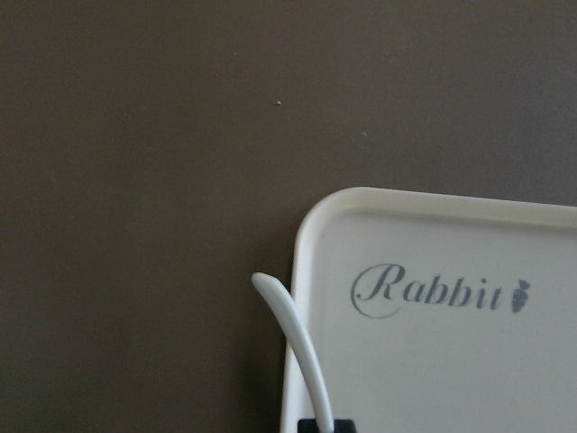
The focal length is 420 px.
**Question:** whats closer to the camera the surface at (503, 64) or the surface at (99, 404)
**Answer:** The surface at (99, 404) is nearer.

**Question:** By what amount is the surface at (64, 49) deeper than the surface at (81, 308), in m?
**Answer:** About 0.047 m further away.

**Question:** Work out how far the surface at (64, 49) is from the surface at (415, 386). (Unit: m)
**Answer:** Looks like 0.276 m.

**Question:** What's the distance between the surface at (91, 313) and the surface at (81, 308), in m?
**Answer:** Close to 0.006 m.

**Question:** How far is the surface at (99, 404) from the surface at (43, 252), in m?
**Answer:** I get 0.083 m.

